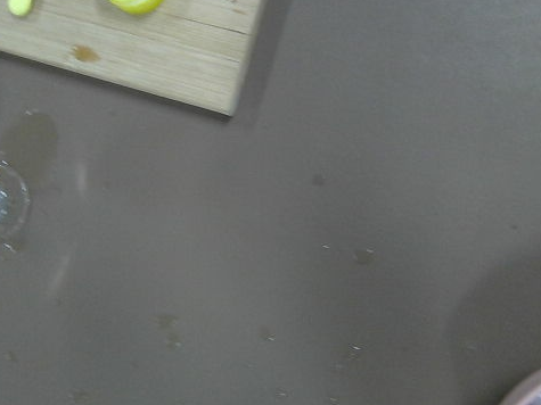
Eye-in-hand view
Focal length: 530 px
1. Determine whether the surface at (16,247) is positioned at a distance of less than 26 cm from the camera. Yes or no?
No
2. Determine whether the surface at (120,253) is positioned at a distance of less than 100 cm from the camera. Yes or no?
Yes
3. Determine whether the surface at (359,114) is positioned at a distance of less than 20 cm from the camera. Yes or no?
No
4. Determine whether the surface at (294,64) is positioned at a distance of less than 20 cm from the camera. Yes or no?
No
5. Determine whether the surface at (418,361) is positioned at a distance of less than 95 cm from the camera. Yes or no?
Yes
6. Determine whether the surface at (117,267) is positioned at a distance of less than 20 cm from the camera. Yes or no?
No
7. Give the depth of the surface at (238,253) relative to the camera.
42.6 cm
